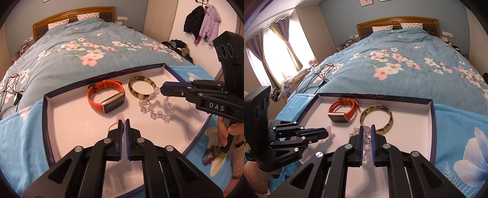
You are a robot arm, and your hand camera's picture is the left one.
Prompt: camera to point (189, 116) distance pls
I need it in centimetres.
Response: Approx. 16.5 centimetres.

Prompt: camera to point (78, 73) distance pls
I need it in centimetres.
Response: Approx. 31.0 centimetres.

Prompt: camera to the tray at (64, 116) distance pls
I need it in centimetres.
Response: Approx. 13.8 centimetres.

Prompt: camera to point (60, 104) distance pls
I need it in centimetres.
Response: Approx. 15.0 centimetres.

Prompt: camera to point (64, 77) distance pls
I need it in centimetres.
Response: Approx. 28.9 centimetres.

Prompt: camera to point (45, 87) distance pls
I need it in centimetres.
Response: Approx. 25.1 centimetres.

